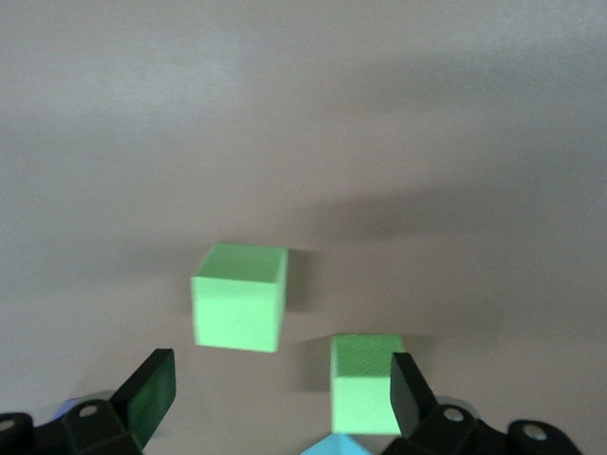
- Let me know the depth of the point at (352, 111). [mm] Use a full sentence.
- In camera coordinates, the point at (352, 111) has a depth of 266mm.
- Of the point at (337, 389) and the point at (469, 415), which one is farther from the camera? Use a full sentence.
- Checking the point at (469, 415) against the point at (337, 389), the farther from the camera turns out to be the point at (337, 389).
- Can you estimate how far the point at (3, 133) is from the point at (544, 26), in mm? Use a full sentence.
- The vector from the point at (544, 26) to the point at (3, 133) has a length of 398mm.
